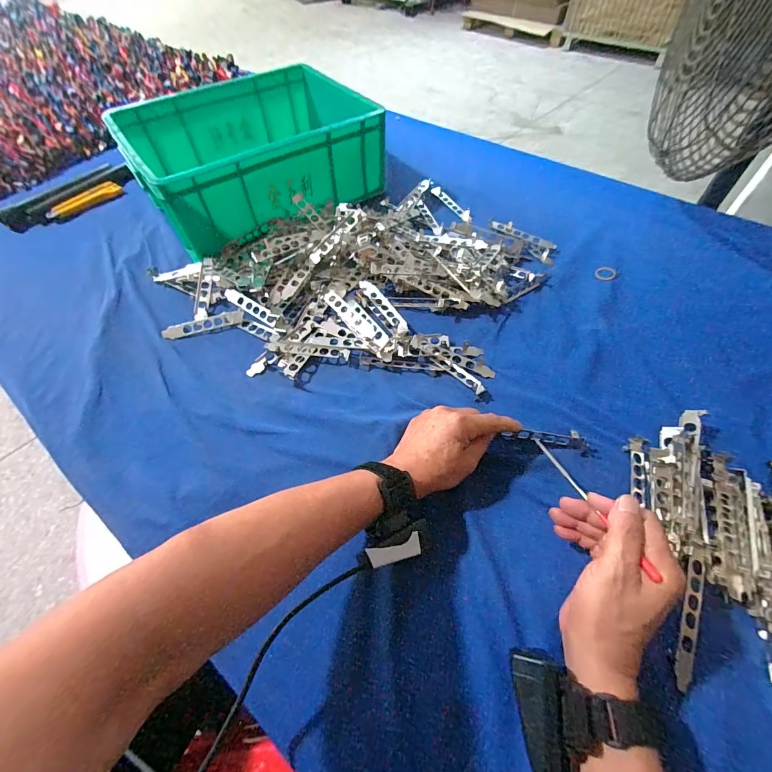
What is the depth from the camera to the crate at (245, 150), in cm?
68.6
